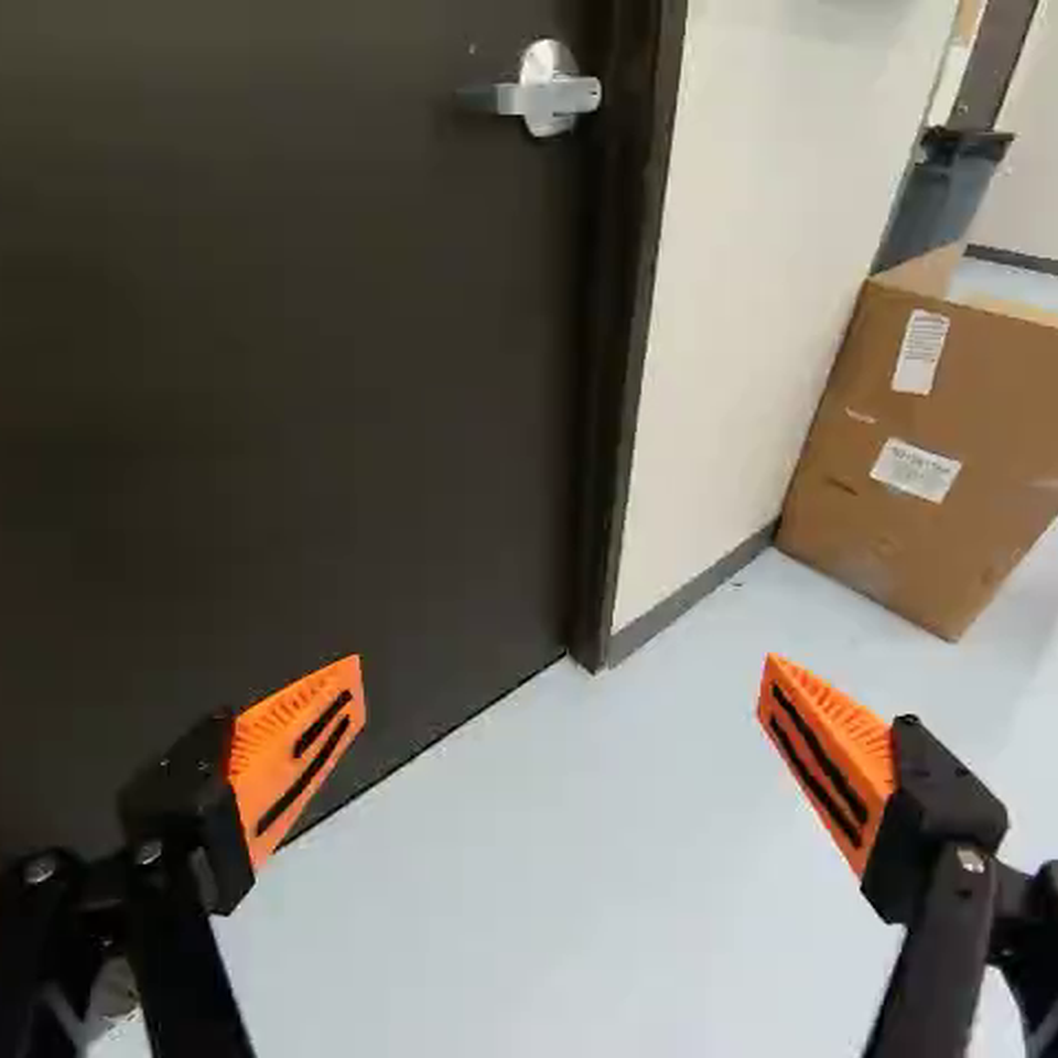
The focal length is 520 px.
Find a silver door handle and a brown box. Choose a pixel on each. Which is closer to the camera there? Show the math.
Silver door handle: pixel (547, 93), depth ≈ 47.5 cm
Brown box: pixel (968, 417), depth ≈ 100.7 cm
Depths: 47.5 < 100.7
Answer: silver door handle
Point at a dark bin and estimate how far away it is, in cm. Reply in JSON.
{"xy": [955, 159], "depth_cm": 216.5}
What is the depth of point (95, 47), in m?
0.339
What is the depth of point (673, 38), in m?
0.499
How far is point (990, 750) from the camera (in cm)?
99.3
